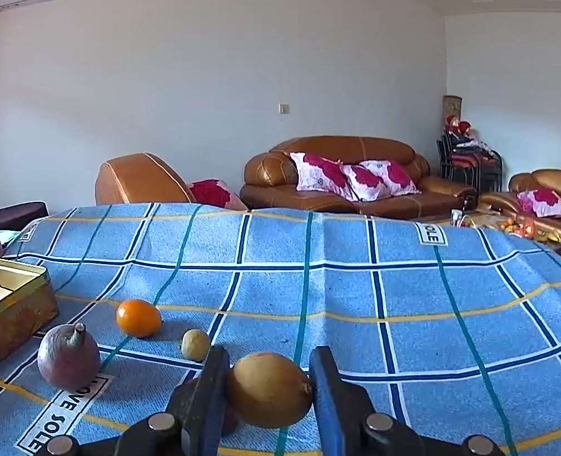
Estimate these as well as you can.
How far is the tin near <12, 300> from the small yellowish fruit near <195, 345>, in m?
That's roughly 0.191 m.
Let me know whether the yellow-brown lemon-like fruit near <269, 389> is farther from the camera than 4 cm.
Yes
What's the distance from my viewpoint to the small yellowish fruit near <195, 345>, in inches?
Depth: 9.7 in.
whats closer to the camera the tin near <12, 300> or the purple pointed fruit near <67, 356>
It looks like the purple pointed fruit is nearer.
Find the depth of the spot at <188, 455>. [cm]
Approximately 6.2 cm.
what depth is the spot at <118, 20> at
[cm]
Approximately 202.1 cm.
